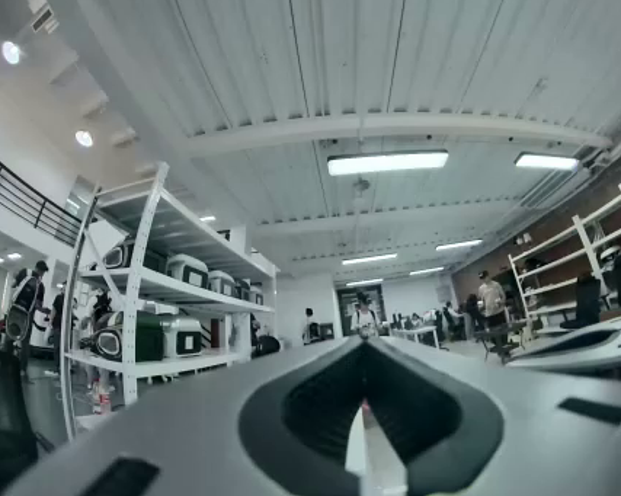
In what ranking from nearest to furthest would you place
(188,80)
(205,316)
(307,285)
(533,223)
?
(188,80), (533,223), (205,316), (307,285)

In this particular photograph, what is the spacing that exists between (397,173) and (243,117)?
1.879 meters

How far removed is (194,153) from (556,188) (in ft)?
17.597

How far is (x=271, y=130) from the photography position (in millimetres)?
1767

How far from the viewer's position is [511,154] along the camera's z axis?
6.370ft

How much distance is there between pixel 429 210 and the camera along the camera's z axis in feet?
10.758

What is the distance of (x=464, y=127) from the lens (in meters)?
1.494

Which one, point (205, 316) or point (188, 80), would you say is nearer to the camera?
point (188, 80)

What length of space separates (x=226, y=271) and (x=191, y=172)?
3.605 ft

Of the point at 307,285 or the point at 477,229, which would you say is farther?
the point at 307,285

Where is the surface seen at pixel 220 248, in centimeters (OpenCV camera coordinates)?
(-72.1, 0.6, 176.1)

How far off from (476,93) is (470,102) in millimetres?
107

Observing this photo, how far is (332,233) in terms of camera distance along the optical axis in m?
4.066

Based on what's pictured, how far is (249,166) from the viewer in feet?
7.849

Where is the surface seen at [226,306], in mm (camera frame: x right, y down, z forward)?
(-748, 509, 1929)

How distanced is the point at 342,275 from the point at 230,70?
5291 mm

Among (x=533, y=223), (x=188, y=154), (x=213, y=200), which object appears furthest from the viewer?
(x=533, y=223)

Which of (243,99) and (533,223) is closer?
(243,99)

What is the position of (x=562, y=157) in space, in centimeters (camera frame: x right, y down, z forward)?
(298.3, -107.7, 139.4)

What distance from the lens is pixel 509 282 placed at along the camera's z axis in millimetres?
3864

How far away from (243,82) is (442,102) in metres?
1.721

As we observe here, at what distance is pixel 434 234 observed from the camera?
4379 mm

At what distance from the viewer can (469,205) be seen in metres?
3.133
